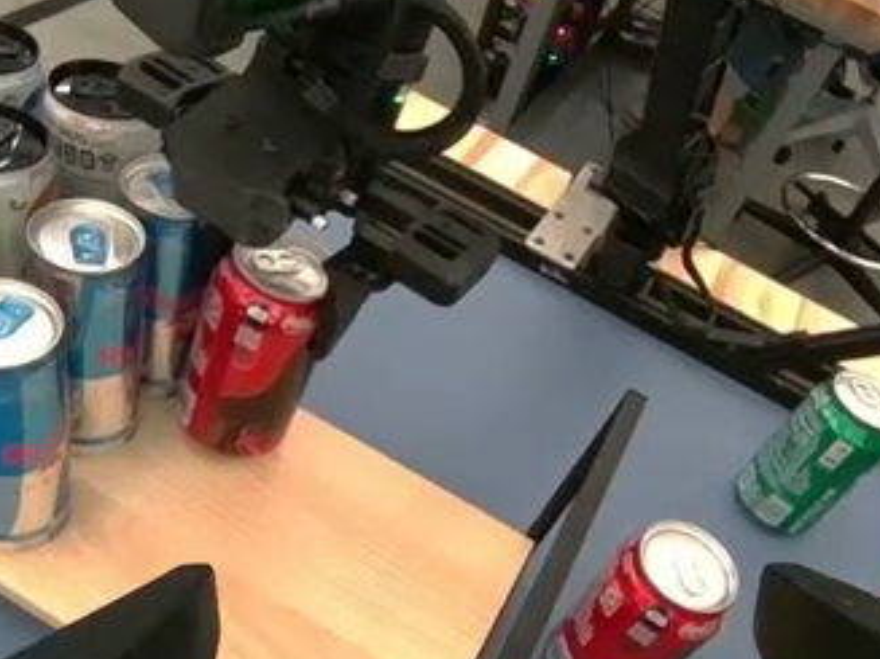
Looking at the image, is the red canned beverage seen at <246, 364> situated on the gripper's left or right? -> left
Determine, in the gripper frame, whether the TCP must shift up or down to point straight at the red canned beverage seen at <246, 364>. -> down
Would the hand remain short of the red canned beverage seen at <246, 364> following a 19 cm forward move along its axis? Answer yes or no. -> yes
